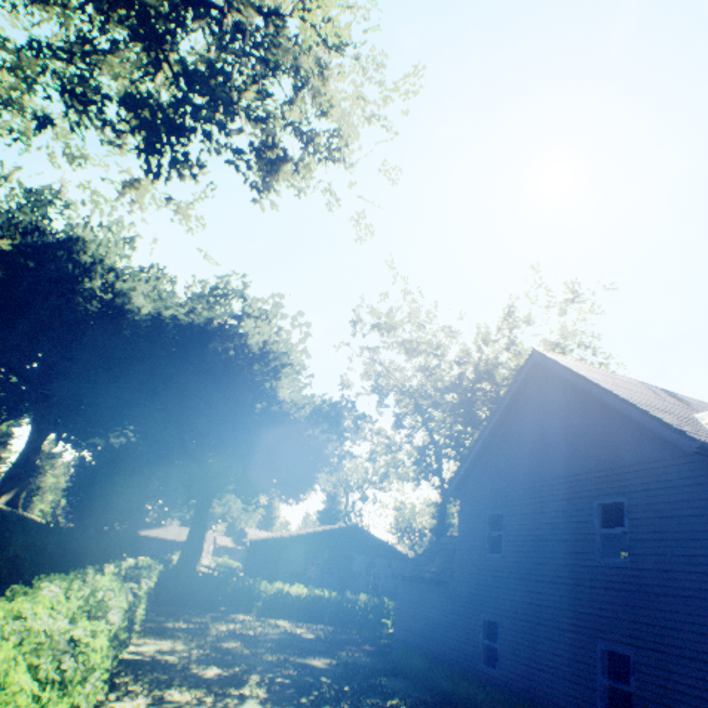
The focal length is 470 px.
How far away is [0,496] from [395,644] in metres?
37.5

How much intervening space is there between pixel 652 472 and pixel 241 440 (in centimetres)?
2968

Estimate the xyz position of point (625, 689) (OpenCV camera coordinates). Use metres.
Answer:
(6.16, 7.62, 10.05)

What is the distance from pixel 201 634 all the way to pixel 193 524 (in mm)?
25470

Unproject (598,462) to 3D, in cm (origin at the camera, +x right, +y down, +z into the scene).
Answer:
(674, 304, 1285)

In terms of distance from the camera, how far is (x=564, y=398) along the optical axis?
1496cm

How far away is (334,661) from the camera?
16.8 metres

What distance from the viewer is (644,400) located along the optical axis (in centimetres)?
1311

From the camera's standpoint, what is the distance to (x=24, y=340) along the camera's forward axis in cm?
3783

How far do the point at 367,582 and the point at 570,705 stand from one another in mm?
25378

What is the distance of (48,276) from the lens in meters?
40.0

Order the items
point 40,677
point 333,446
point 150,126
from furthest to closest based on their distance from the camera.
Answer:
1. point 333,446
2. point 150,126
3. point 40,677

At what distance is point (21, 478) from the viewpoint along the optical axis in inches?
1642

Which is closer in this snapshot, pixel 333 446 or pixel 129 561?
pixel 129 561

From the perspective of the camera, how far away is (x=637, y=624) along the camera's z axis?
33.7 ft

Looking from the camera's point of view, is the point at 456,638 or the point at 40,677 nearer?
the point at 40,677

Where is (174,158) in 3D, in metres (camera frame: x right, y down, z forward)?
(-3.20, -3.43, 8.86)

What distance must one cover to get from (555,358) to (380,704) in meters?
11.6

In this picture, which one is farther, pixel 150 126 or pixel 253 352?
pixel 253 352

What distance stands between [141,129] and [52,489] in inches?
3367

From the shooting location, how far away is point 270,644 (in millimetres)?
17830

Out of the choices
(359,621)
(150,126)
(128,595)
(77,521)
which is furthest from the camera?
(359,621)

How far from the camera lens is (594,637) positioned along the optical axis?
11169 mm
